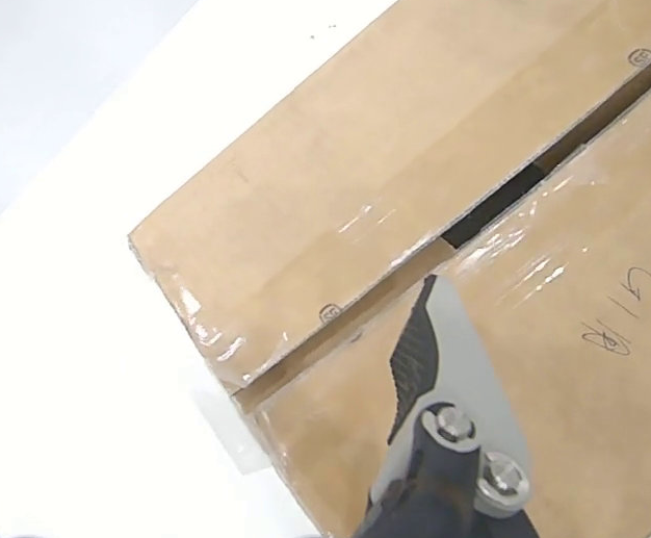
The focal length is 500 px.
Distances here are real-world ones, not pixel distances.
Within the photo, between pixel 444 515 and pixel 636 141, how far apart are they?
0.698ft

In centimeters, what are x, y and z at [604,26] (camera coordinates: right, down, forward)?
(12.3, -10.9, 25.4)

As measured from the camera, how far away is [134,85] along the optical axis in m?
0.503

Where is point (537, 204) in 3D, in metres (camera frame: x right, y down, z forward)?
(0.086, -0.027, 0.239)

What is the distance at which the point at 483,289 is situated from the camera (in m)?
0.233

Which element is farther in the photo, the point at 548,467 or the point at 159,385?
the point at 159,385

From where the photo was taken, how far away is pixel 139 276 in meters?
0.433

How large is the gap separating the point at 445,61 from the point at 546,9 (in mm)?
51

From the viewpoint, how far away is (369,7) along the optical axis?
0.488 meters

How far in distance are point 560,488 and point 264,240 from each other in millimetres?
154

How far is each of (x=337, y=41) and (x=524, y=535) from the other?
466mm

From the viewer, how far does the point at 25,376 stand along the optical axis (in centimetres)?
41.8

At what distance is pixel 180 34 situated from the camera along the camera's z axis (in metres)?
0.515

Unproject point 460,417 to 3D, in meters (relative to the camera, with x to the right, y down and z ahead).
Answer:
(0.022, 0.025, 0.094)

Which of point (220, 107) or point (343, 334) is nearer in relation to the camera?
point (343, 334)

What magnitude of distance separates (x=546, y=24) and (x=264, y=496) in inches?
13.16

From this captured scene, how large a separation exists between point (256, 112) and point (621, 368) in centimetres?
35.3

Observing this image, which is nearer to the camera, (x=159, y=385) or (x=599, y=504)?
(x=599, y=504)

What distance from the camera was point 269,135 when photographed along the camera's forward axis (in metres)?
0.274

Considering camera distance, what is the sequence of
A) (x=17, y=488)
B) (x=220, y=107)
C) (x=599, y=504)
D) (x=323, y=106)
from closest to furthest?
(x=599, y=504) → (x=323, y=106) → (x=17, y=488) → (x=220, y=107)

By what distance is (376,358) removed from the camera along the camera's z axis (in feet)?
0.763

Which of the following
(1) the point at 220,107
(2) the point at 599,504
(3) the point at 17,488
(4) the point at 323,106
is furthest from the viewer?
(1) the point at 220,107

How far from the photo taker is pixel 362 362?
0.233 meters
